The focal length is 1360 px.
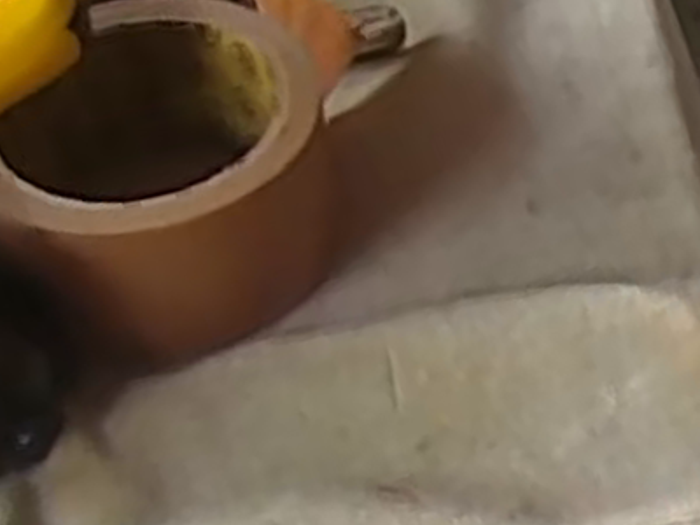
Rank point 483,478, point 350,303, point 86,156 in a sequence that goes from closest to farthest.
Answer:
point 483,478, point 350,303, point 86,156

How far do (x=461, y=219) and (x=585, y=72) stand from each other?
7.7cm

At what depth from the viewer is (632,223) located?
0.39m

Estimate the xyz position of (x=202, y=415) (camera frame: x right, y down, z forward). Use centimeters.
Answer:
(-3.7, 3.8, 34.2)

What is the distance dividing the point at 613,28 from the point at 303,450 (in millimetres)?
194

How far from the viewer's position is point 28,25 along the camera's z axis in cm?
35.5

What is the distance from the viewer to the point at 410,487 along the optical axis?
324 millimetres

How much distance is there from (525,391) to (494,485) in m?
0.03

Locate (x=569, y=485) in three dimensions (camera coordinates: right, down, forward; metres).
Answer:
(0.054, 0.054, 0.329)

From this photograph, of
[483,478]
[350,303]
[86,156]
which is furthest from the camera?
[86,156]

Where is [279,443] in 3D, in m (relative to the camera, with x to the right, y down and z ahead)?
(-0.018, 0.045, 0.339)

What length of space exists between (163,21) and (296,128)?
66 millimetres

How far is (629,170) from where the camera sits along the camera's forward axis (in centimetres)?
40.7

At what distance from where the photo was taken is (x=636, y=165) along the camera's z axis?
1.340 feet

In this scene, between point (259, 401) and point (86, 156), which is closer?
point (259, 401)

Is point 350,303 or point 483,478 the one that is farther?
point 350,303

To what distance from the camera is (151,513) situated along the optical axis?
33.1 centimetres

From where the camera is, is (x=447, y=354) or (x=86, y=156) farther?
(x=86, y=156)

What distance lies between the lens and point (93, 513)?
0.33 meters

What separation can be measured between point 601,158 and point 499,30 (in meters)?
0.06

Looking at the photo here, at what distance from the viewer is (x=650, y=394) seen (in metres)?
0.33

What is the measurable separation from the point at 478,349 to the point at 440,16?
0.493ft

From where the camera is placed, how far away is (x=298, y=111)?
0.36m
